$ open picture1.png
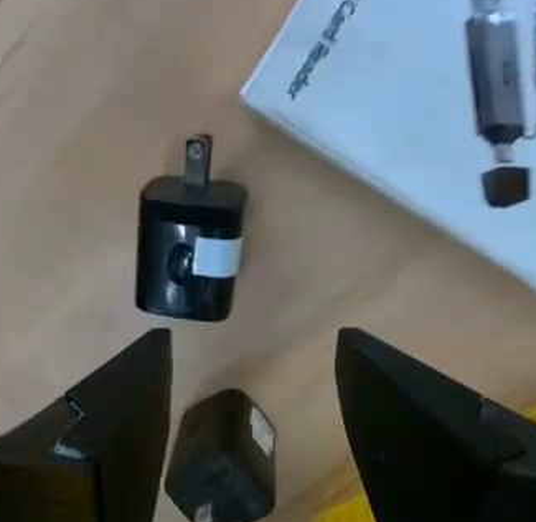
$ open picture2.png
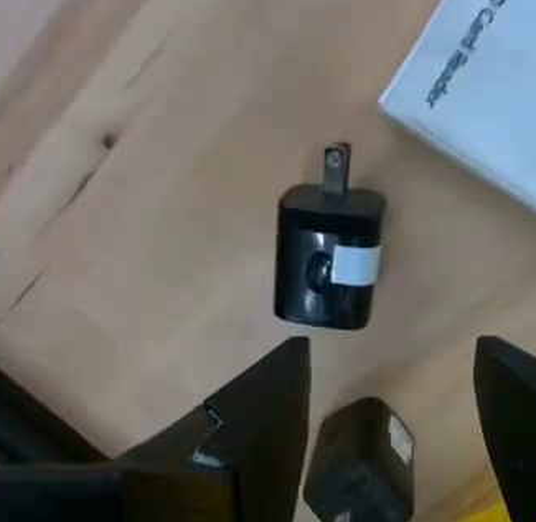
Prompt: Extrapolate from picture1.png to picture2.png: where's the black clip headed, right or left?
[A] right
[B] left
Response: A

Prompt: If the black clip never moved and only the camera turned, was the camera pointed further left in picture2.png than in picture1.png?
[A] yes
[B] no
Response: A

